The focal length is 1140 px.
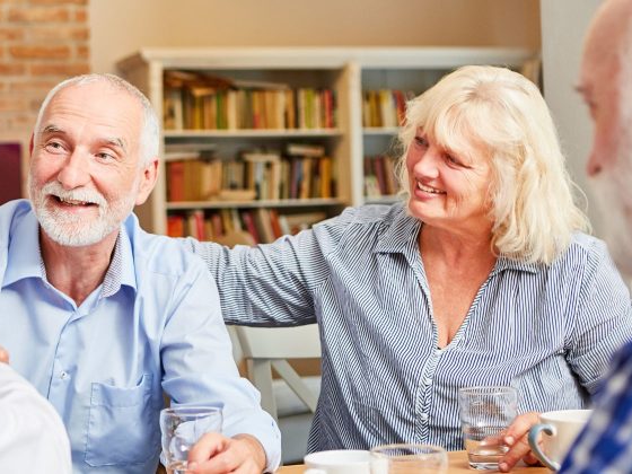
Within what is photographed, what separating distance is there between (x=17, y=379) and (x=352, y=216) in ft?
3.97

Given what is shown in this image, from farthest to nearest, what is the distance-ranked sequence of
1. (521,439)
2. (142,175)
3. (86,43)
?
(86,43), (142,175), (521,439)

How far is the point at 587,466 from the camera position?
0.80 meters

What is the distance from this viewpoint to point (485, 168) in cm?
223

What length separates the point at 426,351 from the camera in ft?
7.08

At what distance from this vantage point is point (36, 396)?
1299 mm

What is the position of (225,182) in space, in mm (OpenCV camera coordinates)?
(-500, -302, 6250)

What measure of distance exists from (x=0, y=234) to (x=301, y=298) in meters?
0.66

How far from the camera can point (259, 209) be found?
633 centimetres

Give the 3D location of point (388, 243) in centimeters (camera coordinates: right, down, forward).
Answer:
(14, 1, 228)

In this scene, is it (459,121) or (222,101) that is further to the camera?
(222,101)

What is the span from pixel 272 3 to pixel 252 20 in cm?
16

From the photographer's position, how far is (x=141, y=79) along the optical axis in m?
5.97

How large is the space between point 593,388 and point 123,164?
0.98m

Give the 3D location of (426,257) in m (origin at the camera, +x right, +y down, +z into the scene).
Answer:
(0.22, 0.04, 2.28)

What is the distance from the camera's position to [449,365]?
2142 mm

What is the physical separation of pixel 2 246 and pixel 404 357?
2.53 ft

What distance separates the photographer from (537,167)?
2.26 metres

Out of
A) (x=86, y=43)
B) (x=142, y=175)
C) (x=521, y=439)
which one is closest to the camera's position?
(x=521, y=439)

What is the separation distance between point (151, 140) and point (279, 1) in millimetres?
4661

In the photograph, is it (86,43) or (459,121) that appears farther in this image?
(86,43)

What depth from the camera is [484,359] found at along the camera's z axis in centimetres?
214

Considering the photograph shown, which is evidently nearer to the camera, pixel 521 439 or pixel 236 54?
pixel 521 439
